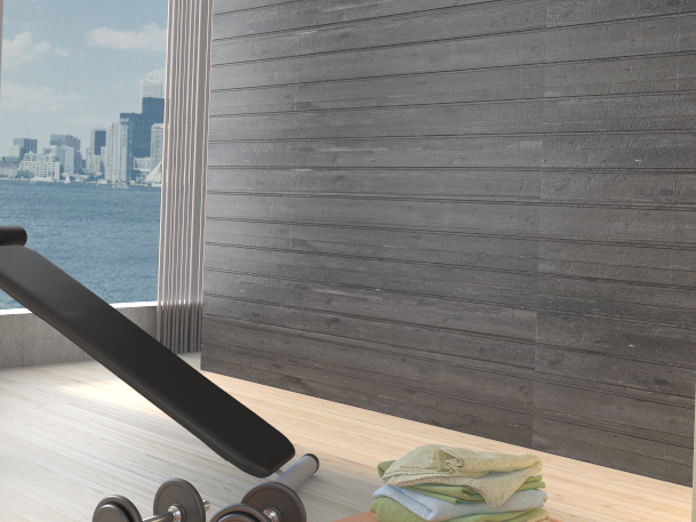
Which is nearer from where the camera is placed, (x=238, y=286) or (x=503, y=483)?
(x=503, y=483)

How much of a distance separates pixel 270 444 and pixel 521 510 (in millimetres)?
771

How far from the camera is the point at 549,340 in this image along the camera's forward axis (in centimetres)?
363

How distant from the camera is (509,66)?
3732mm

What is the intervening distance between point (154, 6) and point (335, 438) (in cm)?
3148

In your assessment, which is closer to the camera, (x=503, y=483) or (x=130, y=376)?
(x=503, y=483)

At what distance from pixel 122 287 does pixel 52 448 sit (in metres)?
30.8

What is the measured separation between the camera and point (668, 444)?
3.32 meters

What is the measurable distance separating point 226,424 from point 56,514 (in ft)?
1.72

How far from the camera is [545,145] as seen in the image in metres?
3.62

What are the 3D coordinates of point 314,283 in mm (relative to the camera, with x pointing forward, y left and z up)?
(4497, 146, -99)

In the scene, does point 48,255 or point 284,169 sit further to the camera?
point 48,255

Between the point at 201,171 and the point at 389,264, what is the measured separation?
1780 mm

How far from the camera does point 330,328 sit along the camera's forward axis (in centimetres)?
443

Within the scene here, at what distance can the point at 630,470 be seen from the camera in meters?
3.42

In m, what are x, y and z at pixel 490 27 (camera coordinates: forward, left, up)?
(3.78, -0.54, 0.88)

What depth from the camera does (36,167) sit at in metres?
32.7

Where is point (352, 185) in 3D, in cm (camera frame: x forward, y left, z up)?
(432, -2, 32)

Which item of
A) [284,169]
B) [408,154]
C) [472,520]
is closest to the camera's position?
[472,520]

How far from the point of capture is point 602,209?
3.46 metres

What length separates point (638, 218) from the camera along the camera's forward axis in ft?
11.1

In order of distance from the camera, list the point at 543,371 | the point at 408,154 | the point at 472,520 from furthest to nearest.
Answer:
the point at 408,154 > the point at 543,371 > the point at 472,520

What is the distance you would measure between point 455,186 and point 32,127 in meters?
30.8
